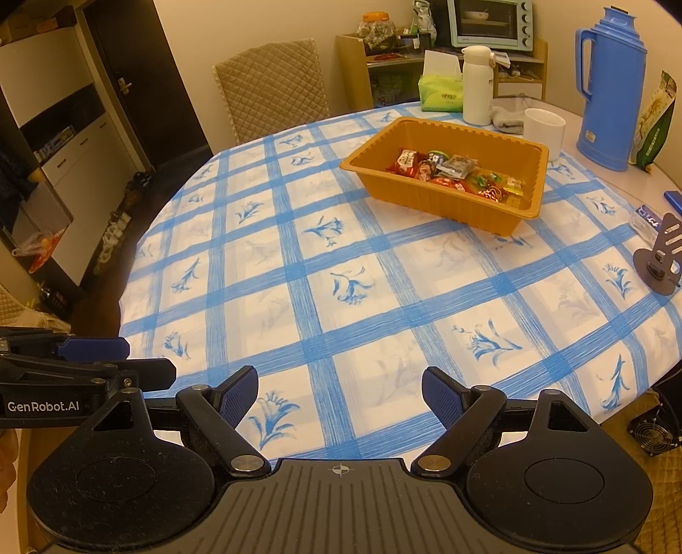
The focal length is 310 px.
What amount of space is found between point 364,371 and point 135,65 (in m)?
3.373

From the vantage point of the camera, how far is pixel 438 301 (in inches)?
13.29

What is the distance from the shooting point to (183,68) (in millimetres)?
1065

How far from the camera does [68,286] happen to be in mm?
1569

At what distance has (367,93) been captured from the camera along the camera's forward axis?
1071mm

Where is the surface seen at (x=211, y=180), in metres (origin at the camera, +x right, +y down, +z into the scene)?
(-0.283, -0.252, 0.629)

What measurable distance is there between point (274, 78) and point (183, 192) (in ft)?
2.646

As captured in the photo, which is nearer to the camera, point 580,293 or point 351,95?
point 580,293

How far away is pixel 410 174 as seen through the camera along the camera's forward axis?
1.565 feet

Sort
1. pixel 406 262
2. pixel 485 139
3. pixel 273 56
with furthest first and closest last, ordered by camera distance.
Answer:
pixel 273 56, pixel 485 139, pixel 406 262

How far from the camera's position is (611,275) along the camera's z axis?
30.5 cm

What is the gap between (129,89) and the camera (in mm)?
2081

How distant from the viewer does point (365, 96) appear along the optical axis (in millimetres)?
1100

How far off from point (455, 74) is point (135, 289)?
2.698 ft

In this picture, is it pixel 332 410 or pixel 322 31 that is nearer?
pixel 332 410

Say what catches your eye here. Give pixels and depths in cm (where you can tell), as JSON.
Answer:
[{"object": "round table", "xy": [299, 298], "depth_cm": 37.4}, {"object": "blue thermos", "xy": [608, 90]}, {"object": "white flask", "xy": [478, 85], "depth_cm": 52.3}, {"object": "green packet", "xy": [654, 124]}, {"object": "orange tray", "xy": [431, 200], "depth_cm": 39.8}, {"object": "small metal stand", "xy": [661, 264]}]

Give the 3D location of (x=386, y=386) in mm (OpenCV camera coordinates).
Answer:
(43, 86, 290)

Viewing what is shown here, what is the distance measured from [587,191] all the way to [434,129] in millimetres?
297
